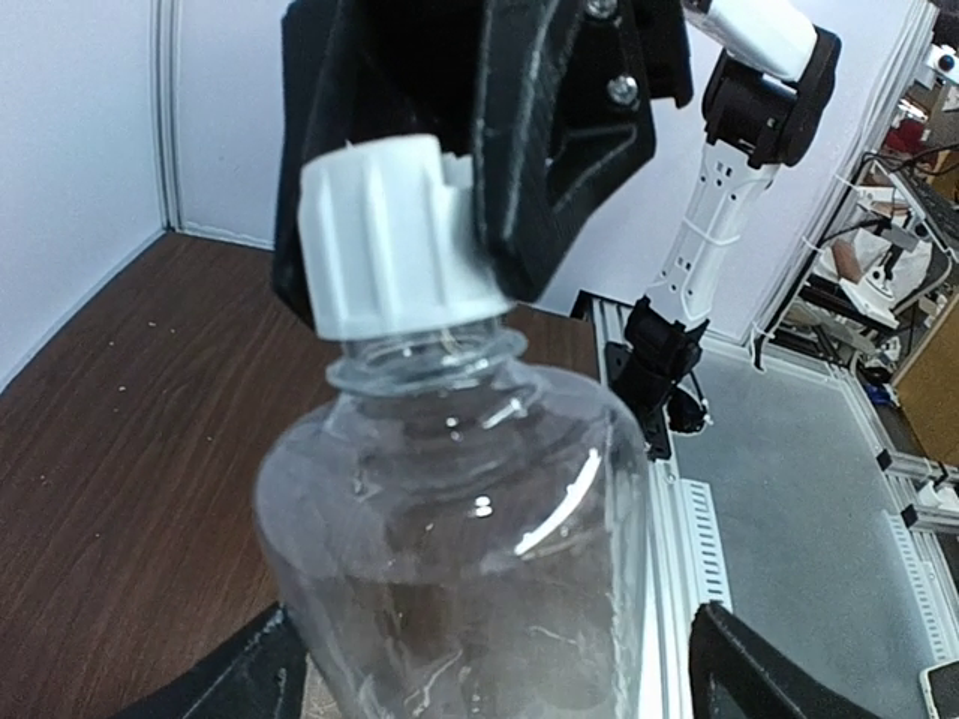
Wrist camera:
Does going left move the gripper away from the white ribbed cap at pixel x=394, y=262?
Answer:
no
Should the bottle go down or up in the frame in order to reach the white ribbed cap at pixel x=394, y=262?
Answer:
up
